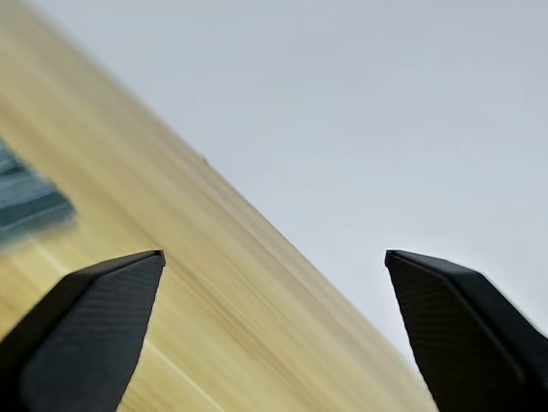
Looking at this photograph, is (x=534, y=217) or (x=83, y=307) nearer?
(x=83, y=307)

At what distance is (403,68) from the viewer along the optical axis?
1.785 ft

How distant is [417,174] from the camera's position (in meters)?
0.57

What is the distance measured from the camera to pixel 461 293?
0.06 meters

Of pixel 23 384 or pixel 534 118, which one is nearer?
pixel 23 384

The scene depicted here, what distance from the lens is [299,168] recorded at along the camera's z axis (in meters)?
0.60

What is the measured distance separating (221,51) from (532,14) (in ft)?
1.73

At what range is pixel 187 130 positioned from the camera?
2.041ft

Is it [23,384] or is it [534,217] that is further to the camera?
[534,217]

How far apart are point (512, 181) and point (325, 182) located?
345 millimetres

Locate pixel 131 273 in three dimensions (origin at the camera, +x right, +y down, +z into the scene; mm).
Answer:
(-40, 19, 81)

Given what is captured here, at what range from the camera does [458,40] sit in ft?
1.72

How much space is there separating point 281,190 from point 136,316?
1.774ft

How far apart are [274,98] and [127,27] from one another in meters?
0.32

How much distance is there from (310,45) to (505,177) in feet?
1.43

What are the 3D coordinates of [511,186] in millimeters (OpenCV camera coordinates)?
(445, -35, 550)

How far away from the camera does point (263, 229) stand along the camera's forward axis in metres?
0.59

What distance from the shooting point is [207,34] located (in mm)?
585

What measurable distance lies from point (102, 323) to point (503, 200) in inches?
26.96

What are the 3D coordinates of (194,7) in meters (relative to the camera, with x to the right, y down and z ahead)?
(-0.149, -0.369, 0.579)

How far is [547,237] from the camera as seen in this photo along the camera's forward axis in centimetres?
55.1
